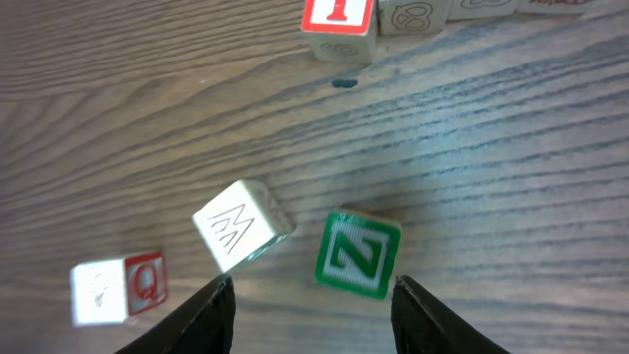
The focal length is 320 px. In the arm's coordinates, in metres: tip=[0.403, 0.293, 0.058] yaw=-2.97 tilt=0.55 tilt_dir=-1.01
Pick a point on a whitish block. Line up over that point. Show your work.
Whitish block: pixel (243, 224)
Spot straight below the gripper: (331, 269)
Gap right in the picture ≈ -0.040 m
Gap up in the picture ≈ 0.017 m
Picture right, in the arm's axes = (cos(yaw), sin(yaw)) = (cos(-2.97), sin(-2.97)) = (-0.985, -0.171)
Picture up, in the arm's axes = (-sin(yaw), cos(yaw)) = (0.171, -0.985)
Move = gap right × picture right + gap up × picture up = -0.040 × (-0.985, -0.171) + 0.017 × (0.171, -0.985) = (0.042, -0.010) m
Target = tip + move = (0.403, 0.293) + (0.042, -0.010) = (0.445, 0.283) m
Distance to move = √(0.042² + (-0.010)²) = 0.043 m
Lined up already (within 0.02 m)? 0.043 ≥ 0.02, so no
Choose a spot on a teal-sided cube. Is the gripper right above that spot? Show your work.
Teal-sided cube: pixel (361, 236)
Spot straight below the gripper: (331, 269)
Gap right in the picture ≈ 0.013 m
Gap up in the picture ≈ 0.014 m
Picture right, in the arm's axes = (cos(yaw), sin(yaw)) = (cos(-2.97), sin(-2.97)) = (-0.985, -0.171)
Picture up, in the arm's axes = (-sin(yaw), cos(yaw)) = (0.171, -0.985)
Move = gap right × picture right + gap up × picture up = 0.013 × (-0.985, -0.171) + 0.014 × (0.171, -0.985) = (-0.010, -0.016) m
Target = tip + move = (0.403, 0.293) + (-0.010, -0.016) = (0.393, 0.277) m
Distance to move = √((-0.010)² + (-0.016)²) = 0.019 m
Lined up (within 0.02 m)? 0.019 < 0.02, so yes
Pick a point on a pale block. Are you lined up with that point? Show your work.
Pale block: pixel (409, 18)
Spot straight below the gripper: (331, 269)
Gap right in the picture ≈ 0.033 m
Gap up in the picture ≈ 0.110 m
Picture right, in the arm's axes = (cos(yaw), sin(yaw)) = (cos(-2.97), sin(-2.97)) = (-0.985, -0.171)
Picture up, in the arm's axes = (-sin(yaw), cos(yaw)) = (0.171, -0.985)
Move = gap right × picture right + gap up × picture up = 0.033 × (-0.985, -0.171) + 0.110 × (0.171, -0.985) = (-0.014, -0.114) m
Target = tip + move = (0.403, 0.293) + (-0.014, -0.114) = (0.389, 0.179) m
Distance to move = √((-0.014)² + (-0.114)²) = 0.115 m
Lined up (within 0.02 m)? 0.115 ≥ 0.02, so no
